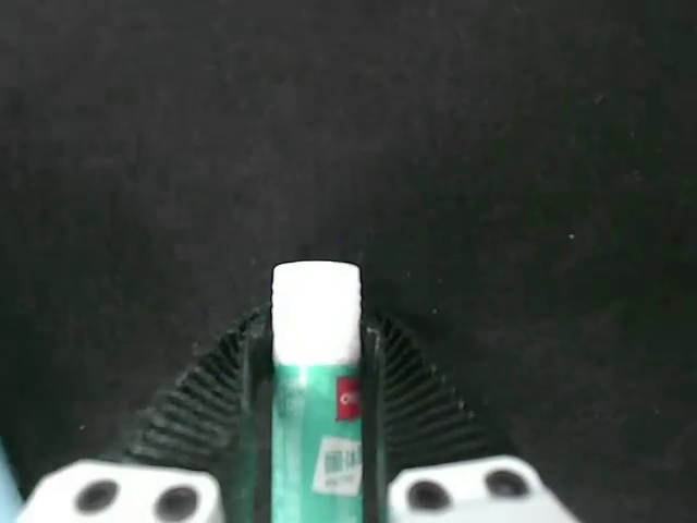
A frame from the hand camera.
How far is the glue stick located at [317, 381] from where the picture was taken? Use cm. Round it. about 11 centimetres
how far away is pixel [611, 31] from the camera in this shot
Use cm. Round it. about 11 centimetres
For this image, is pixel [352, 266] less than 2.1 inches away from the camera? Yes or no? no
